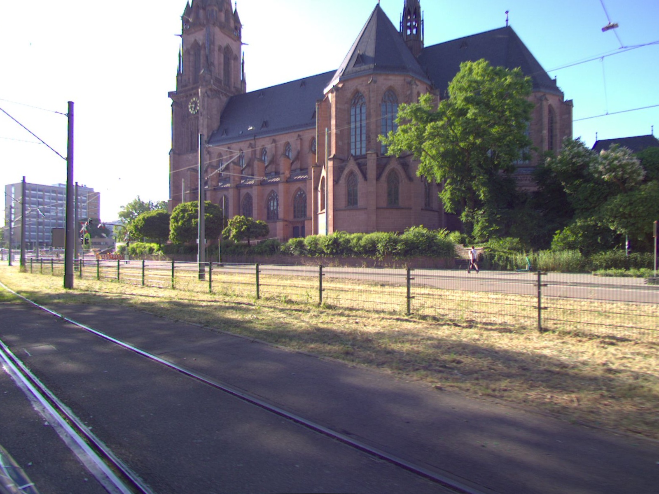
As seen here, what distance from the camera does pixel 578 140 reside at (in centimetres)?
3003

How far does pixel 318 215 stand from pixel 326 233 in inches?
450

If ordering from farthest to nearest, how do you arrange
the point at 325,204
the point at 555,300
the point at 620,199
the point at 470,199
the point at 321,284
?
the point at 325,204 > the point at 470,199 > the point at 620,199 > the point at 321,284 > the point at 555,300

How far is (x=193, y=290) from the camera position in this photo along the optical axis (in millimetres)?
9958

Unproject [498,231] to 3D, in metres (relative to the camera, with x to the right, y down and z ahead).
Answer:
(13.85, -1.27, 34.19)

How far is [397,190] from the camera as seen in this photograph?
44.4m

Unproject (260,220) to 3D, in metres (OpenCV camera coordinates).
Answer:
(-7.90, -2.97, 47.10)

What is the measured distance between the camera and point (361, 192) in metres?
44.4

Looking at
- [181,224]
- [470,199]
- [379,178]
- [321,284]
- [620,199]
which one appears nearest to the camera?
[321,284]

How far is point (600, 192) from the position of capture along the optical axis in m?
29.9

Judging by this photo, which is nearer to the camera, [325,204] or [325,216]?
[325,204]

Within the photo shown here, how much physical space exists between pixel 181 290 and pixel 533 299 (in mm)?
8044

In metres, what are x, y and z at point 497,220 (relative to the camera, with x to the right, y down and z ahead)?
(13.59, -2.13, 33.63)

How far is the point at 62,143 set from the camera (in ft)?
54.4

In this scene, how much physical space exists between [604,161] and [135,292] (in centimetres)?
2886

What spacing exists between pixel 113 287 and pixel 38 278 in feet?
19.4

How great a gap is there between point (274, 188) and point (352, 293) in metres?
55.5

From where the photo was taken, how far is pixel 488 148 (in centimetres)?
3409

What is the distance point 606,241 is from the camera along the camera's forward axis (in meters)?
28.8

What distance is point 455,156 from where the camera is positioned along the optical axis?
36.0 metres

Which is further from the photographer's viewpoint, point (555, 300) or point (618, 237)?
point (618, 237)

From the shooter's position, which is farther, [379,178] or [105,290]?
[379,178]

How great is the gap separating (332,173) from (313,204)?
18.7 ft
